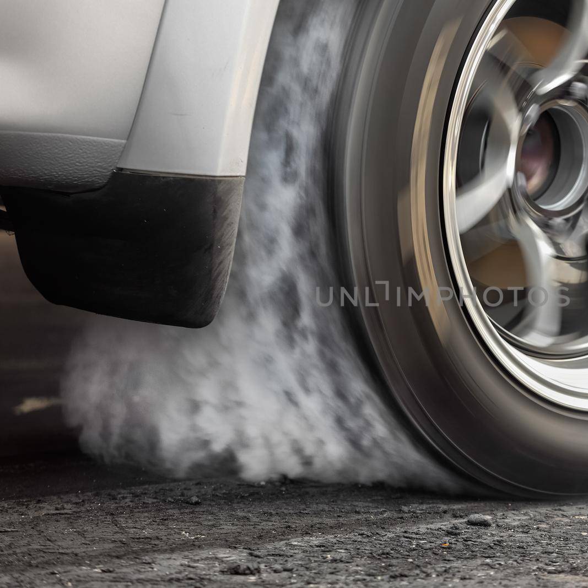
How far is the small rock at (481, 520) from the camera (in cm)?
541.6
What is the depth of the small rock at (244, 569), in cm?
530.2
